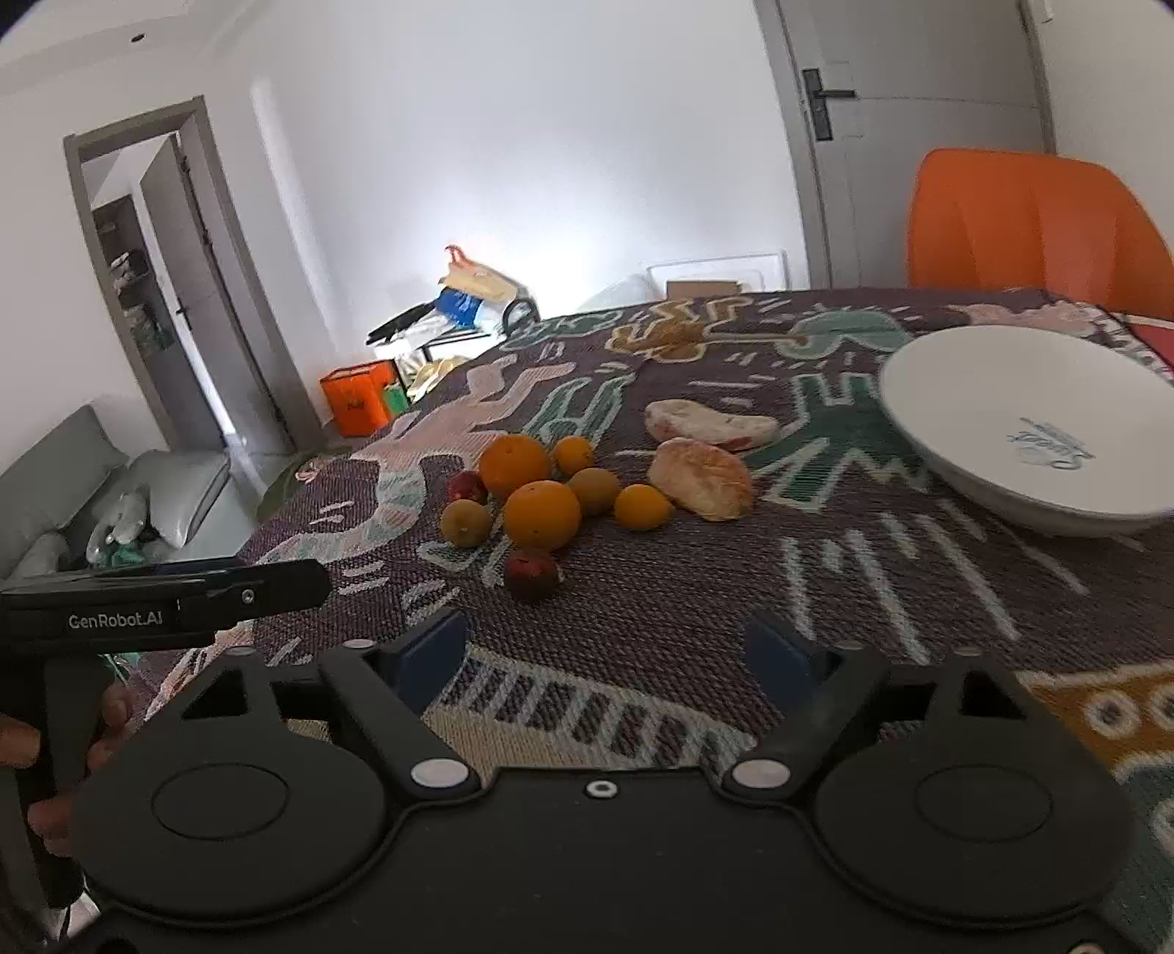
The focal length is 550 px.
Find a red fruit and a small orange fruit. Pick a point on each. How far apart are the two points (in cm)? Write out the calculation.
Red fruit: pixel (532, 571), depth ≈ 24.0 cm
Small orange fruit: pixel (544, 514), depth ≈ 26.0 cm
Gap in the image plane ≈ 2.4 cm
Depth gap = 26.0 − 24.0 = 2.0 cm
Distance = √(gap in the image plane² + depth gap²) = √(2.4² + 2.0²) = 3.1 cm
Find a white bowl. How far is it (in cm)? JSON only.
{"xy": [1049, 428], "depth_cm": 23.9}
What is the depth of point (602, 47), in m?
1.344
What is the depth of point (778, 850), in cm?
4.4
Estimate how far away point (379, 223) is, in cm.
201.5
